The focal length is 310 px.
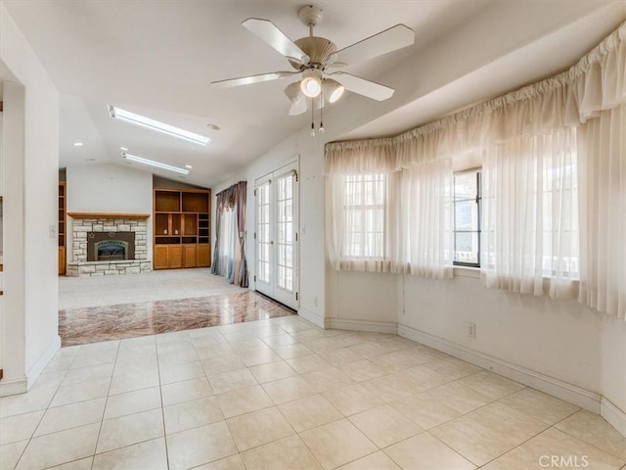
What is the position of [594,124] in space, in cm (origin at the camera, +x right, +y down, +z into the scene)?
(177, -69, 196)

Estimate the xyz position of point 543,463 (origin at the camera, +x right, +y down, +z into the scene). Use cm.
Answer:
(117, 116, 158)

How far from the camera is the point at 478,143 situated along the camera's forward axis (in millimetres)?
2590

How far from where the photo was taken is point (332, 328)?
3.79 meters

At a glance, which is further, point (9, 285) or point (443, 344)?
point (443, 344)

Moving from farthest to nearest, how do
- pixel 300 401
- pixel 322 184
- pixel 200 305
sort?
pixel 200 305 > pixel 322 184 > pixel 300 401

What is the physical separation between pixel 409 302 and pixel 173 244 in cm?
879

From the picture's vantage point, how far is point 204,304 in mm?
5172

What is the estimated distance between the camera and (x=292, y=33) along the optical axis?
2189mm

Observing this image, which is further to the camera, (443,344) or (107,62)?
(443,344)

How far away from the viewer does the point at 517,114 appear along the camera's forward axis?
7.54 ft

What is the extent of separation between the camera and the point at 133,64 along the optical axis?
2.60m

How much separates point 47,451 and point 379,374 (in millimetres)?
2173

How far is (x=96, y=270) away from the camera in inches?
343

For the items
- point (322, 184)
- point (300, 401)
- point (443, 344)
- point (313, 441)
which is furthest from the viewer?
point (322, 184)

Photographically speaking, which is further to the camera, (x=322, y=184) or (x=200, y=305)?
(x=200, y=305)

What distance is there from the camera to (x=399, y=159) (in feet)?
10.9

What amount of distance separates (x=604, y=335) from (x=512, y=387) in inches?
28.8

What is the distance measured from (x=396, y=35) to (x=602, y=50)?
119 centimetres

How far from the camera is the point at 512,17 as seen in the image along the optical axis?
6.01ft

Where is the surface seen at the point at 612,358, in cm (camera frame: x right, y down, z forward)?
(183, 76, 190)

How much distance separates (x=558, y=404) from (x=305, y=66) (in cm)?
276

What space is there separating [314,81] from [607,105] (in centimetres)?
166
